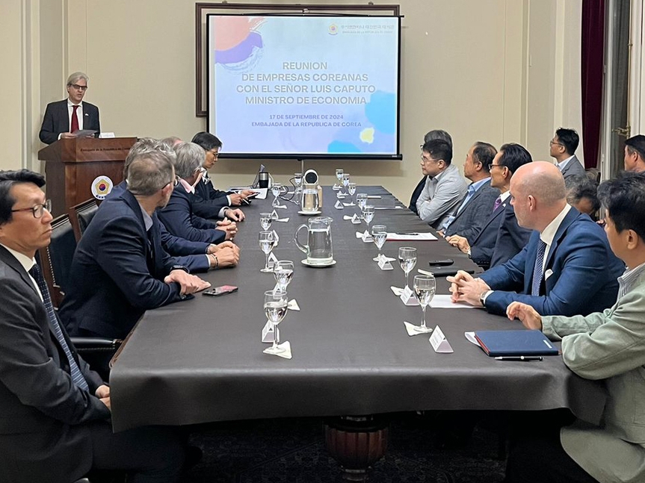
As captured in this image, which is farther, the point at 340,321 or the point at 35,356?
the point at 340,321

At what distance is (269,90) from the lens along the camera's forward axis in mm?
10149

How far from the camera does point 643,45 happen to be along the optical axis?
7.02 m

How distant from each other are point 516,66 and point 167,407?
8.81m

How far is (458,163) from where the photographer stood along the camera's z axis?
34.7ft

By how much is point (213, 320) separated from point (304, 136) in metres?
7.40

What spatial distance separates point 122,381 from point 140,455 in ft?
1.11

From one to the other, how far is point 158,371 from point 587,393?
111 centimetres

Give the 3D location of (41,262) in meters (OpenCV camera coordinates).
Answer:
(-1.23, 0.09, 4.09)

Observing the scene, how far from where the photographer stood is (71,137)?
26.8ft

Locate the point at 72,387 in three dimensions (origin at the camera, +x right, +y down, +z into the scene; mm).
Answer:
(-661, 386, 2463)

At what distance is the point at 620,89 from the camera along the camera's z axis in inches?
335

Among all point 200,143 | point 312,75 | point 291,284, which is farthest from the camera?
point 312,75

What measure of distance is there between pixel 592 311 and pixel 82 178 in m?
5.94

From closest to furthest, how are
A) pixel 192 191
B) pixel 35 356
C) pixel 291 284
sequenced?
pixel 35 356 → pixel 291 284 → pixel 192 191

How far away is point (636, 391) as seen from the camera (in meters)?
2.45

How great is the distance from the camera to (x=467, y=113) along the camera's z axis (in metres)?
10.5

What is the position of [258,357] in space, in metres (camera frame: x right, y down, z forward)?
(-0.17, 0.31, 2.50)

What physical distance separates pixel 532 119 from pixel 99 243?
7.47 m

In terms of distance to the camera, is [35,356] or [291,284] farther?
[291,284]

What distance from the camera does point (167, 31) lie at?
1029cm

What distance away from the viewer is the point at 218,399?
7.78 feet

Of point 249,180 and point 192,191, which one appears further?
point 249,180
